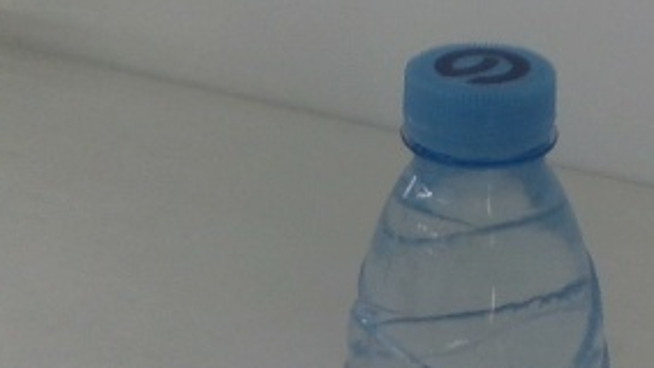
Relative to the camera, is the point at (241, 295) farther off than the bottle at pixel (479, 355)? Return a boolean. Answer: true
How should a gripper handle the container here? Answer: Gently, without squeezing its sides in
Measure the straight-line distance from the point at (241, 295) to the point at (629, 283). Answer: around 16 cm
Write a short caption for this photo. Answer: Blue-capped bottle against a pale background
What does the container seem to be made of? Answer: It seems to be made of clear plastic.
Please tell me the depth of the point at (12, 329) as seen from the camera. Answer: around 42 cm
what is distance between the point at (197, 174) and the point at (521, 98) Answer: around 36 cm
